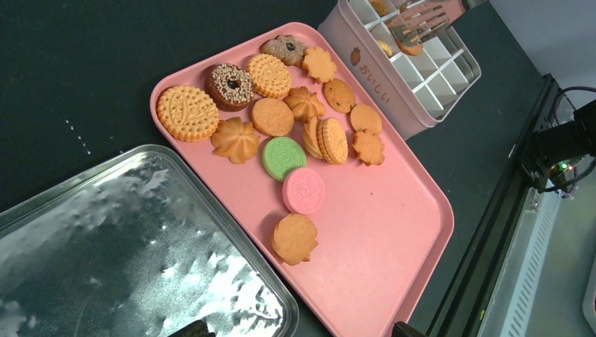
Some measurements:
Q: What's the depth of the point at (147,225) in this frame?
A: 216 mm
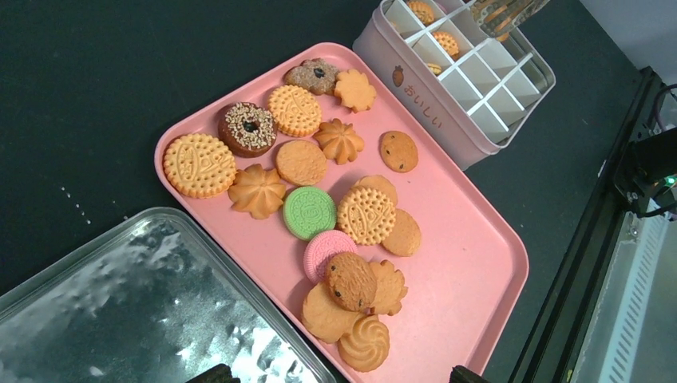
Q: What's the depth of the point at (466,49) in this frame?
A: 367 mm
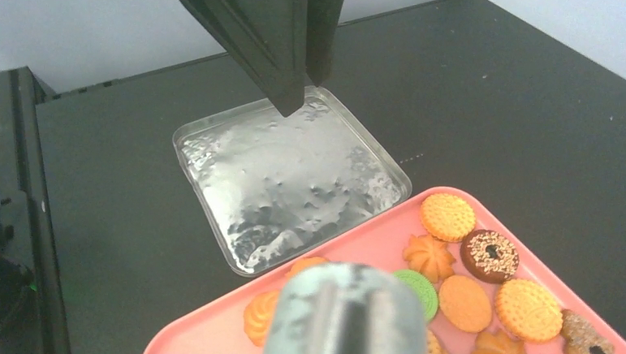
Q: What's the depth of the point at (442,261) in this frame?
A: 283 mm
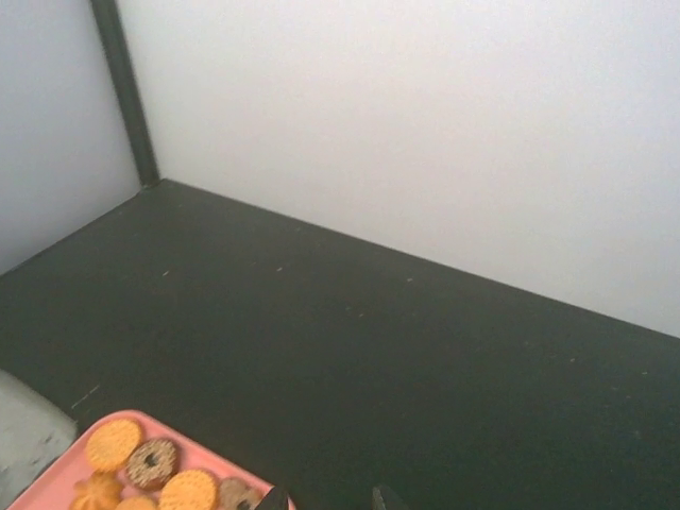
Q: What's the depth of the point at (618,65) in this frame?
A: 432 mm
